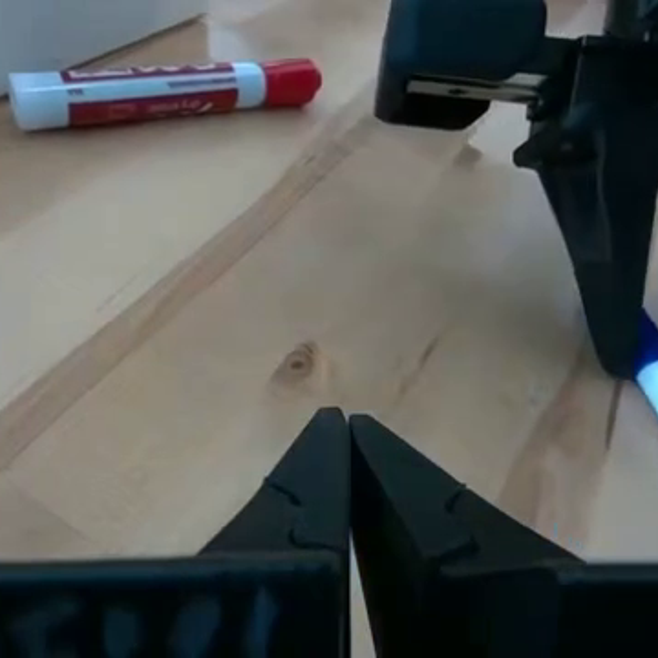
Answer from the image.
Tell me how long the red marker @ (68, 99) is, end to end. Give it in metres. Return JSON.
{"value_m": 0.118}
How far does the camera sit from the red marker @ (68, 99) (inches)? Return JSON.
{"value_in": 7.8}
